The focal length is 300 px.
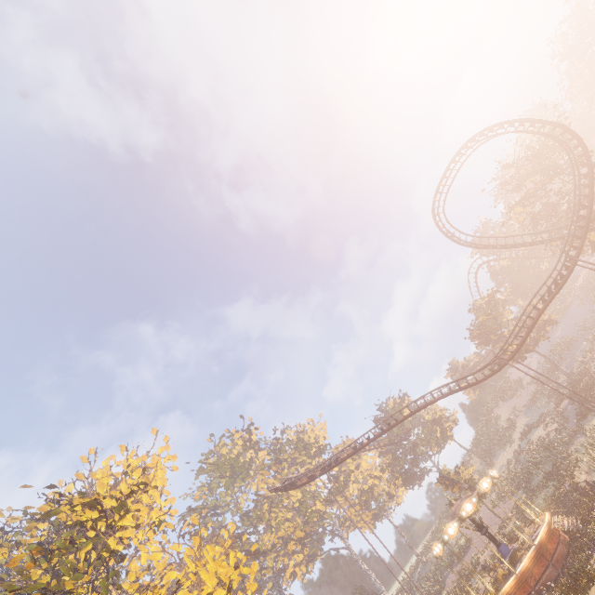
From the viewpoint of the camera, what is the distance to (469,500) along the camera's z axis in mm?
20297

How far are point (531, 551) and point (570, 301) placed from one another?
218ft

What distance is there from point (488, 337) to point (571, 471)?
967 inches

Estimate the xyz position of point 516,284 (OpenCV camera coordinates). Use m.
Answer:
(51.75, -3.19, 70.31)

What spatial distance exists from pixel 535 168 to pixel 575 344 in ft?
108

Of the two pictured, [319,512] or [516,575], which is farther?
[319,512]

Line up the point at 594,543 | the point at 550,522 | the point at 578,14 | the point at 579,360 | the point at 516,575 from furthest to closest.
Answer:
the point at 578,14 → the point at 579,360 → the point at 550,522 → the point at 516,575 → the point at 594,543

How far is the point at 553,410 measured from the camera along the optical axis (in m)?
41.3

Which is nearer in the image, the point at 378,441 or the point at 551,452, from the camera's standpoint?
the point at 551,452

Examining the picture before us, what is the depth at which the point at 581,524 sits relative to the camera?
1853 cm

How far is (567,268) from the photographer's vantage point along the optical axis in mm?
26188

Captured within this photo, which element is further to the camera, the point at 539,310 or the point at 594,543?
the point at 539,310

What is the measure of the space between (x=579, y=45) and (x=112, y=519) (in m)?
83.6

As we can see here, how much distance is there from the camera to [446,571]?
131 feet

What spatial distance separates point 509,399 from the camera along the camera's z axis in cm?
6147

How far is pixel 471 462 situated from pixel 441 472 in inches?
1271

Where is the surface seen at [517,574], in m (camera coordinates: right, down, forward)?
(13.01, 16.37, 17.61)

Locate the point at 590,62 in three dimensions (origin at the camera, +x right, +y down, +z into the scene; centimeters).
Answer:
(4751, -3802, 4819)

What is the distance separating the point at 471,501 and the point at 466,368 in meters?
51.2

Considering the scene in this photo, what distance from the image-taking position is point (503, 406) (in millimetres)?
62156

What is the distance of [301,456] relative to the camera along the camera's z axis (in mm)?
54812

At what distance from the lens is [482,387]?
66625 millimetres

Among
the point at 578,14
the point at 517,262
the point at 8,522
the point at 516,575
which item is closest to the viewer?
the point at 516,575
